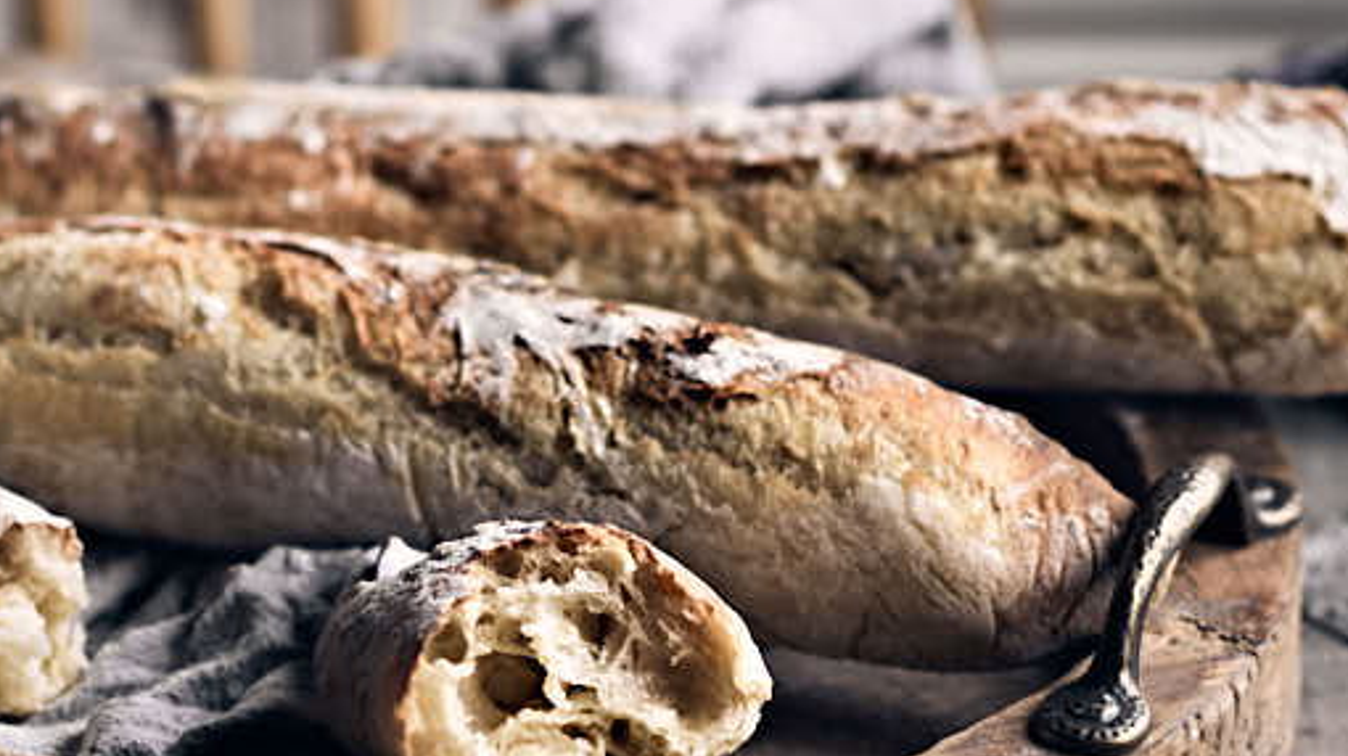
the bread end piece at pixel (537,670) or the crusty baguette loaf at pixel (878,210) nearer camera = bread end piece
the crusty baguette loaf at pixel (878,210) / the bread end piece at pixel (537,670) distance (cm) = 18.8
